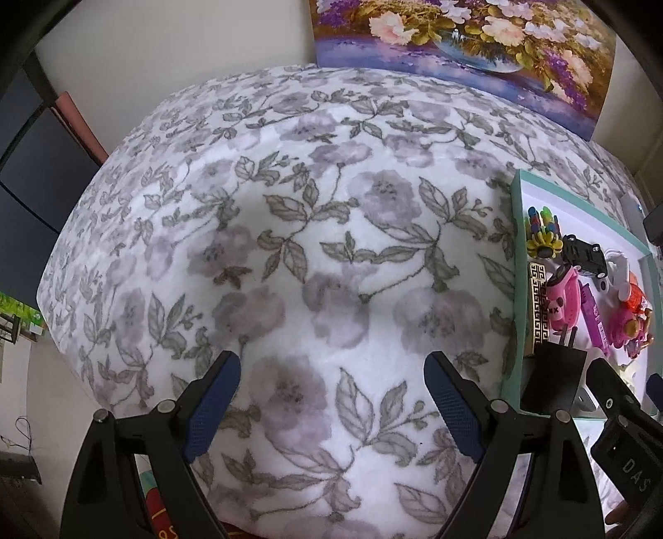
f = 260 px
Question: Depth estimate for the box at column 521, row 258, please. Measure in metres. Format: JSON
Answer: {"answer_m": 0.165}

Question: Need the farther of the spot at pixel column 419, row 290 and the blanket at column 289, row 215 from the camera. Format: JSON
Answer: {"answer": "blanket at column 289, row 215"}

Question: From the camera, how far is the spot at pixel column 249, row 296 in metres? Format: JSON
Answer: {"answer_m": 0.205}

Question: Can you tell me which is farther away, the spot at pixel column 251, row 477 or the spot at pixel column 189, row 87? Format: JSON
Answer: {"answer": "spot at pixel column 189, row 87"}

